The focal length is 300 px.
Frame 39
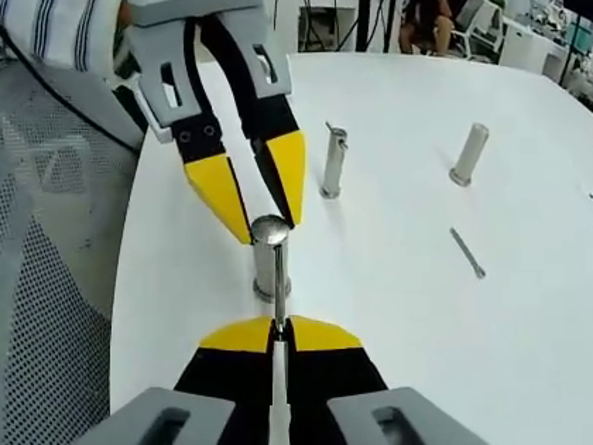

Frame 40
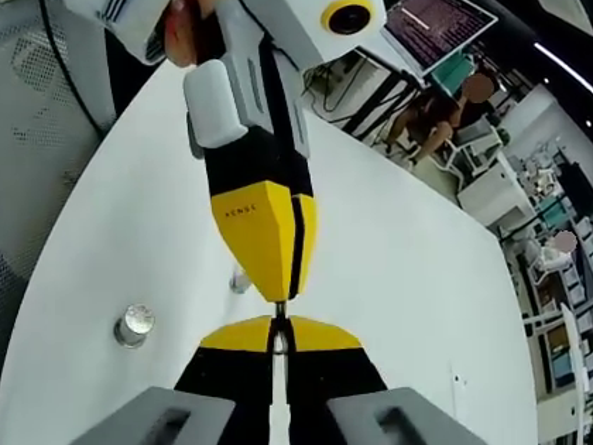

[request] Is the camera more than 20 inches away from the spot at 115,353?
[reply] Nope
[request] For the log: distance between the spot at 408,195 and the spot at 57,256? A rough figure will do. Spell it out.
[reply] Twenty-five inches
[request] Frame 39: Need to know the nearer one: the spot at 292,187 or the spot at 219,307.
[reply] The spot at 292,187
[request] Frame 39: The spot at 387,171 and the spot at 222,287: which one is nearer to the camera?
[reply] The spot at 222,287
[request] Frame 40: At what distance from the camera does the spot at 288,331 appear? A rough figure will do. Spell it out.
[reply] Four inches
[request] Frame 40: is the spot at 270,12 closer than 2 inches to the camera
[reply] Nope
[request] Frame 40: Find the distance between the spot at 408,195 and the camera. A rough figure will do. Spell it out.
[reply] Twenty-four inches
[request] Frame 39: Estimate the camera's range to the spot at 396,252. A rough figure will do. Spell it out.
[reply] Nine inches
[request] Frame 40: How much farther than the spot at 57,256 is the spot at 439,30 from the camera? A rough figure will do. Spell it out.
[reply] Thirteen inches
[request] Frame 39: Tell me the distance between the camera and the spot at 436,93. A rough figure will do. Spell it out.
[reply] Seventeen inches
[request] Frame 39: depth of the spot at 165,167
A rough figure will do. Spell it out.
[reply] Eleven inches
